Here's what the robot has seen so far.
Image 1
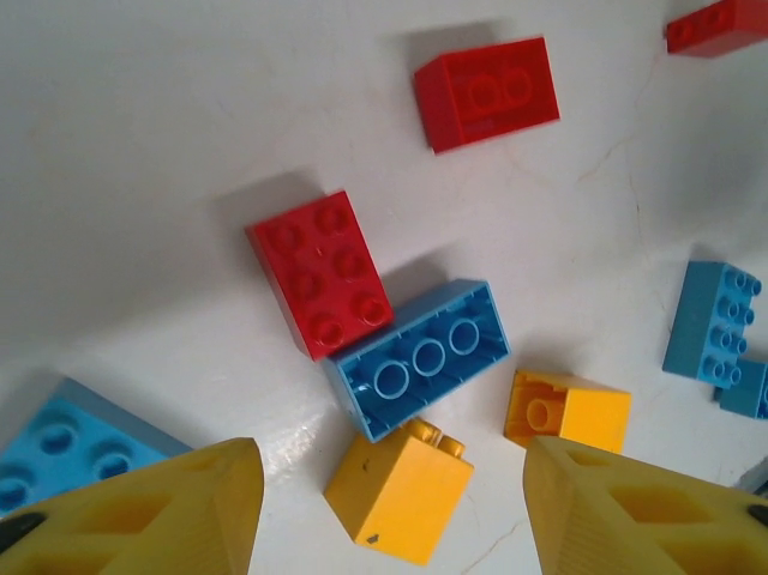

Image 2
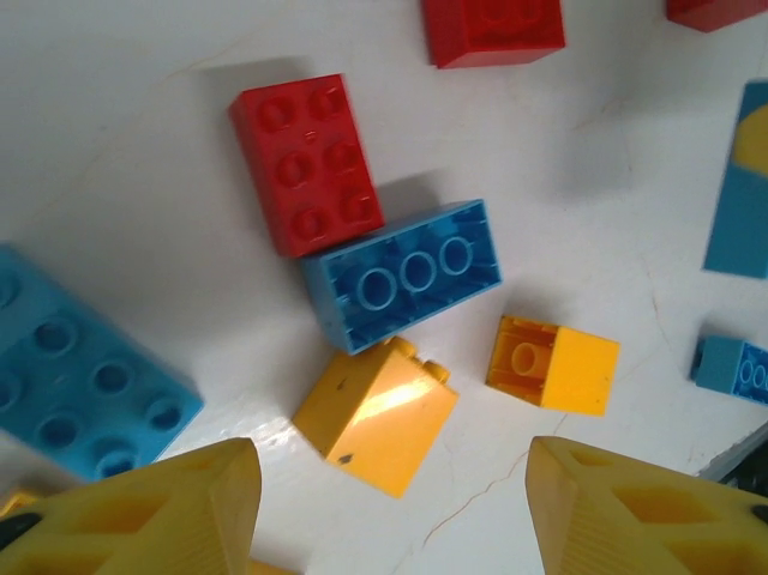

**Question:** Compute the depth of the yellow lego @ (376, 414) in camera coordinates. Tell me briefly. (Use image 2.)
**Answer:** Roughly 14.0 cm from the viewpoint.

